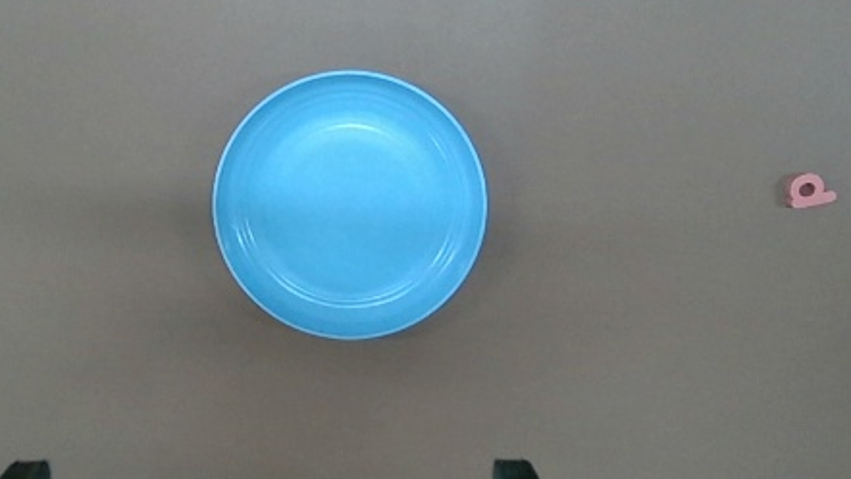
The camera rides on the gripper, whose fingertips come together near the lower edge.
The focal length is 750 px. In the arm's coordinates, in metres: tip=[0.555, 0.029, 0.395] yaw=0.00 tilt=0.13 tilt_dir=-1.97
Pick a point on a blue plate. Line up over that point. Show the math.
Blue plate: pixel (351, 185)
Where the gripper would land: (333, 169)
Error right in the picture ≈ 0.013 m
Error up in the picture ≈ -0.012 m
Picture right, in the arm's axes = (cos(yaw), sin(yaw)) = (cos(0.00), sin(0.00)) = (1.000, 0.000)
Picture up, in the arm's axes = (-sin(yaw), cos(yaw)) = (0.000, 1.000)
Move = error right × picture right + error up × picture up = 0.013 × (1.000, 0.000) + (-0.012) × (0.000, 1.000) = (0.013, -0.012) m
New position = tip + move = (0.555, 0.029) + (0.013, -0.012) = (0.568, 0.017) m
Distance to move = √(0.013² + (-0.012)²) = 0.018 m
Lined up before moving (within 0.02 m)? 0.018 < 0.02, so yes
